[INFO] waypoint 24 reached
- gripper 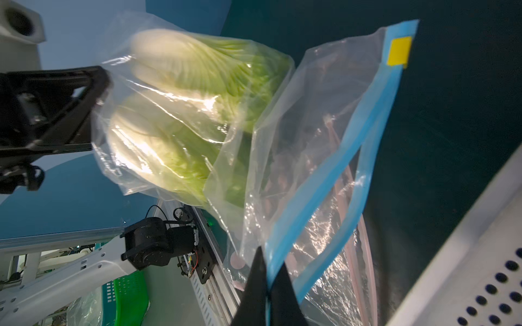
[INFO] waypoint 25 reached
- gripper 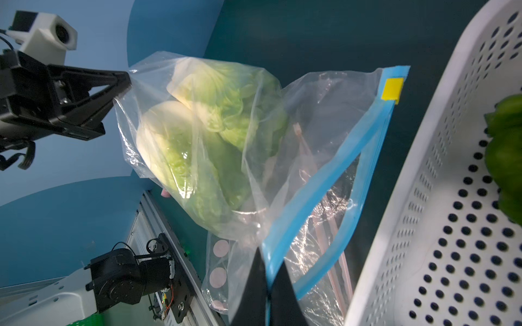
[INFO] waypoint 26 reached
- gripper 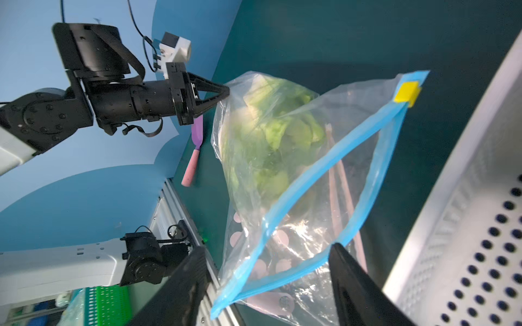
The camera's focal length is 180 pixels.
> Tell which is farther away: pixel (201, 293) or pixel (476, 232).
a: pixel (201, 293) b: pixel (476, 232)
b
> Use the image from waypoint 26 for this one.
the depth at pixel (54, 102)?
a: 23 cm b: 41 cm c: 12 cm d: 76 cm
a
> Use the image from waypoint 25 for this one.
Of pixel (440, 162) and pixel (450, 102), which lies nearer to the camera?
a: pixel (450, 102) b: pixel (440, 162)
a
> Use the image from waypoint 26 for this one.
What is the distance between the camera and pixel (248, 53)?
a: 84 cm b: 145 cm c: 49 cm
c
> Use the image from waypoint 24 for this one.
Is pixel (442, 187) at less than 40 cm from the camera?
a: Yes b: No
a
